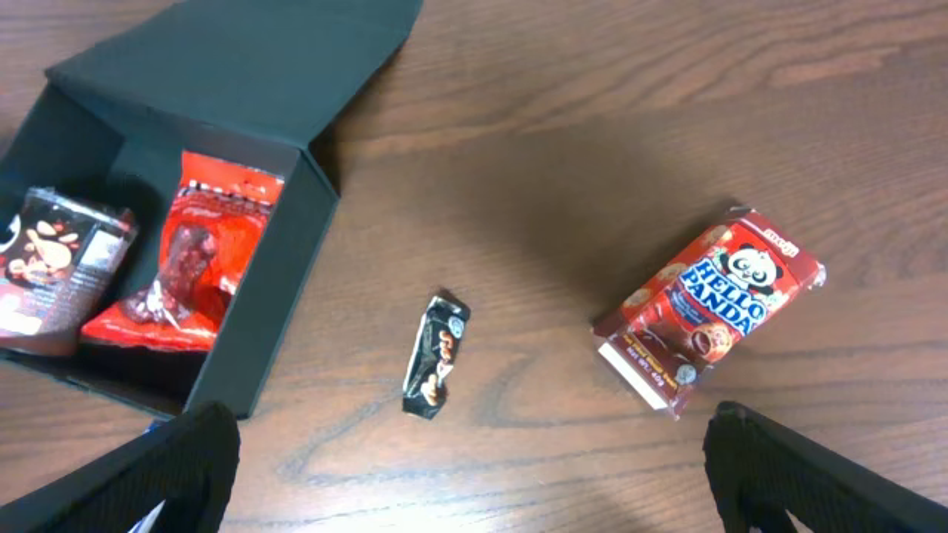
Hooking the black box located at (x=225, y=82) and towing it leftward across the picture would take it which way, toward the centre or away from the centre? away from the centre
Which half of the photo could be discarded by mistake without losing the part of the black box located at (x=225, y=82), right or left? right
